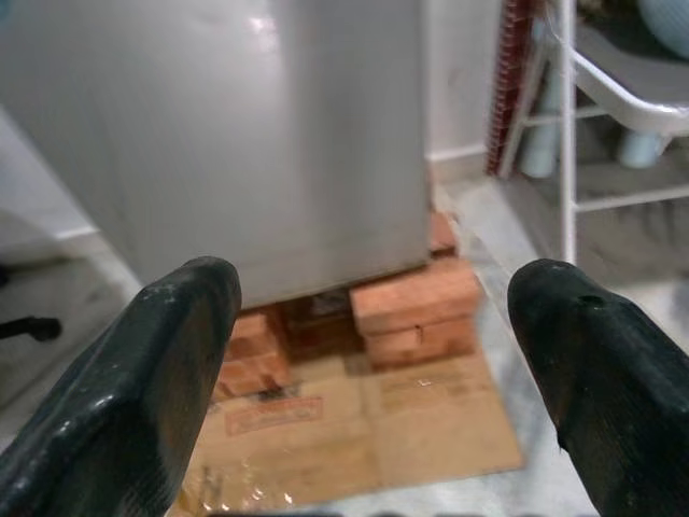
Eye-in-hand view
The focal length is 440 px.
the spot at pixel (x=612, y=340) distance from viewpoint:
6.7 cm
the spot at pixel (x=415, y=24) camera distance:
44.1 cm
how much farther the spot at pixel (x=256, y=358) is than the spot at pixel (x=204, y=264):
67.0 cm
